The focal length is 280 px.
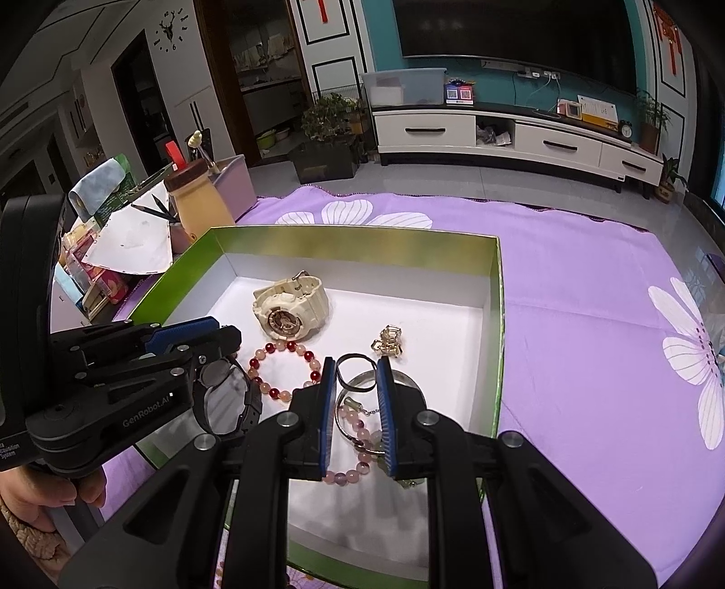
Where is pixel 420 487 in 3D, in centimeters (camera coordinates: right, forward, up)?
(3.7, 13.3, -11.4)

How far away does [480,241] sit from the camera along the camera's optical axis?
17.5 centimetres

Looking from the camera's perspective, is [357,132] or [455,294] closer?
[455,294]

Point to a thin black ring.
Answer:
(357, 376)

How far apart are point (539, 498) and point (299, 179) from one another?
6.118 feet

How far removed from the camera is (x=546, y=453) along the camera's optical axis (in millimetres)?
127

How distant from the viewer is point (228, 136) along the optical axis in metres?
2.071

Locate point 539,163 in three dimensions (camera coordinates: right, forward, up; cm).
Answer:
(109.5, 128.8, 79.1)

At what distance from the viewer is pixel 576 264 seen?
0.234 meters

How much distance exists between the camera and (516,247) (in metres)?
0.269

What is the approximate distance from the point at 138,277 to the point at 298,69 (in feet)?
12.739

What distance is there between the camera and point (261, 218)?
40.7cm

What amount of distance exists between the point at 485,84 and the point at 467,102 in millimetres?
293

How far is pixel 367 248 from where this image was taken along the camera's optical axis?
21.6 cm

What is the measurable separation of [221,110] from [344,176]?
1.498m

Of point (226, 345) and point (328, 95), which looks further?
point (328, 95)

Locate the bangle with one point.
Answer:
(403, 380)

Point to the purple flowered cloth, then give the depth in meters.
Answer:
(589,317), 0.188 meters

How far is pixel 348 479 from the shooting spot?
0.143 metres

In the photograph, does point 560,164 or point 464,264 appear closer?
point 464,264
